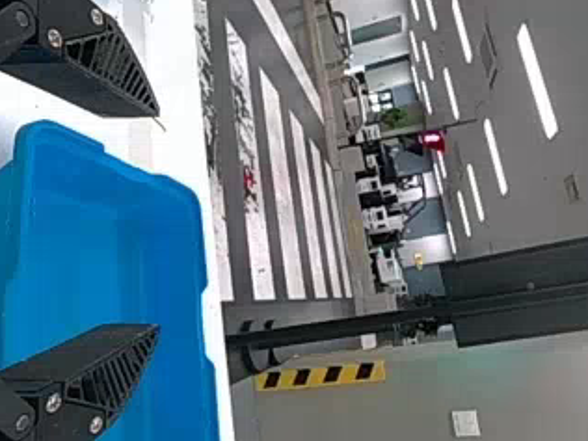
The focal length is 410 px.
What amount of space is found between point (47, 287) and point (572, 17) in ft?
14.077

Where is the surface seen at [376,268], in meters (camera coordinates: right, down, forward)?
(1.919, 1.120, 9.339)

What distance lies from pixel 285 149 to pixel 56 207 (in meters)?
3.982

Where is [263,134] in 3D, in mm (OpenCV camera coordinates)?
(-273, -766, 3614)

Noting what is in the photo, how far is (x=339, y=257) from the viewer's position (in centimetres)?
608.0

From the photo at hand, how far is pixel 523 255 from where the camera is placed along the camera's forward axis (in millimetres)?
1590

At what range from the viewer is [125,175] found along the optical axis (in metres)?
0.392

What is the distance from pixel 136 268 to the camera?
0.475m

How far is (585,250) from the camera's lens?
1.526 m

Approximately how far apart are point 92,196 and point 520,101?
5.519m

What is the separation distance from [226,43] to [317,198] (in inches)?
103.64

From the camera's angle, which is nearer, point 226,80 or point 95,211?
point 95,211

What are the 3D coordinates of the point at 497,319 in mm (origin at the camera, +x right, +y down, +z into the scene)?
(793, 385, 1552)

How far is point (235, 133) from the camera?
2985 mm

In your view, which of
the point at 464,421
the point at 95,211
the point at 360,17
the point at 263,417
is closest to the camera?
the point at 95,211

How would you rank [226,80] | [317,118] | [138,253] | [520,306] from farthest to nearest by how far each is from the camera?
[317,118], [226,80], [520,306], [138,253]

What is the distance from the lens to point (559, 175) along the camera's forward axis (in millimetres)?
4152

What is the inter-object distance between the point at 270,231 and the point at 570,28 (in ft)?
10.124

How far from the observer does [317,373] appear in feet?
7.887

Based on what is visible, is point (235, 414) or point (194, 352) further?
point (235, 414)

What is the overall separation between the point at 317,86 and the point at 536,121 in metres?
3.870

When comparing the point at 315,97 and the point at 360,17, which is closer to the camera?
the point at 315,97

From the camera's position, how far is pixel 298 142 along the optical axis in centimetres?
496.1
